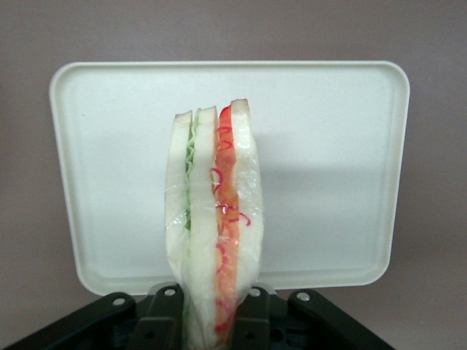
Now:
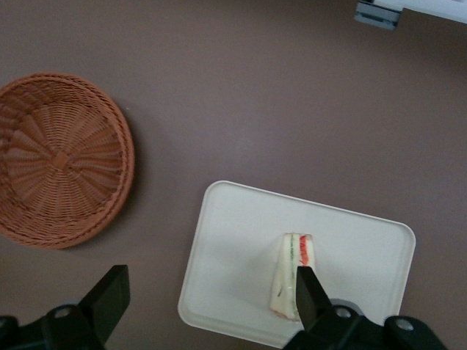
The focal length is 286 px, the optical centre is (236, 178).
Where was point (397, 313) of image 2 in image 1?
[394, 200]
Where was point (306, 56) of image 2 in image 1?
out of view
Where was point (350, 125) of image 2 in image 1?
out of view
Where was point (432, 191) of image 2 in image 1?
out of view
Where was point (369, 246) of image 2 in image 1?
[340, 113]
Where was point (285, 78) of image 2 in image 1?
out of view
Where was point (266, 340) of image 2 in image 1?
hidden
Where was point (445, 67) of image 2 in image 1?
out of view
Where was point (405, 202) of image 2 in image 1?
[387, 24]
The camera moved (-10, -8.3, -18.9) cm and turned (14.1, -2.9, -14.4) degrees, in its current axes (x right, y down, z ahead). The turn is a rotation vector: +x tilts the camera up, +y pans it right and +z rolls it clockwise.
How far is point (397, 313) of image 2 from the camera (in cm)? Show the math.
In image 1: (394, 200)
Lens distortion: small
Corrected for the turn = (394, 200) rotated by (-14.1, 2.9, 14.4) degrees = (404, 321)
Disparity in y = 321 - 313 = 8 px, too small to triangulate
Depth: about 49.8 cm
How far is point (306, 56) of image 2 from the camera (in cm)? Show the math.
In image 1: out of view, so can't triangulate
Depth: about 51.5 cm
